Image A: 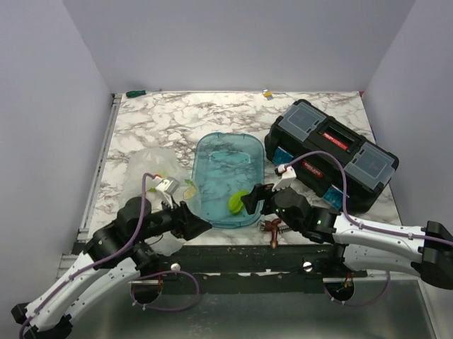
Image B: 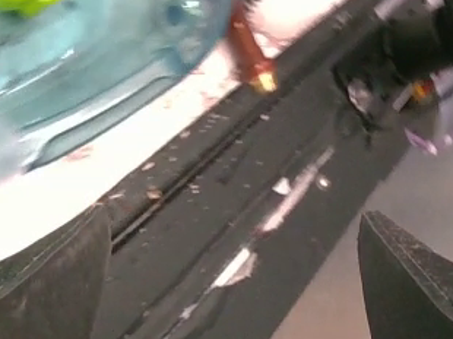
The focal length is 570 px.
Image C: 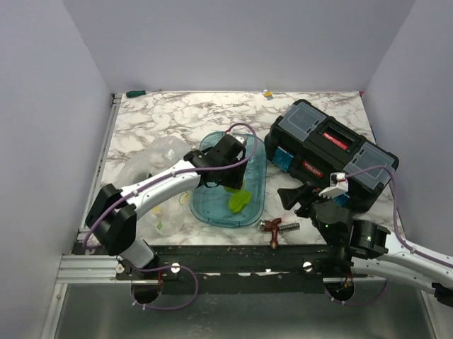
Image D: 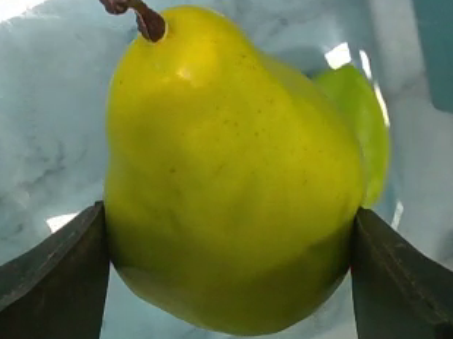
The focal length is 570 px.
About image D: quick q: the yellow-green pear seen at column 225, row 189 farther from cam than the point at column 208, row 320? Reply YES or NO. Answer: NO
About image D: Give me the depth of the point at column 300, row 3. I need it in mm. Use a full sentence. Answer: The camera sees the point at column 300, row 3 at a depth of 237 mm.
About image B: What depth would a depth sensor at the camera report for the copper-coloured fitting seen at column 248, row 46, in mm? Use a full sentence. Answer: Seen from the camera, the copper-coloured fitting seen at column 248, row 46 lies at a depth of 406 mm.
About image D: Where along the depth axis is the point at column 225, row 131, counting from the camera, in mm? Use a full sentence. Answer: The camera is separated from the point at column 225, row 131 by 112 mm.
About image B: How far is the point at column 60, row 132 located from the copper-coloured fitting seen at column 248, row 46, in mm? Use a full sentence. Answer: The distance from the point at column 60, row 132 to the copper-coloured fitting seen at column 248, row 46 is 200 mm.
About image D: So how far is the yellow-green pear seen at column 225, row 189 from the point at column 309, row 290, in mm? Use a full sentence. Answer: The straight-line distance between the yellow-green pear seen at column 225, row 189 and the point at column 309, row 290 is 38 mm.
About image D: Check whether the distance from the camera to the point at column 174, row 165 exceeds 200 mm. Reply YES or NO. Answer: NO
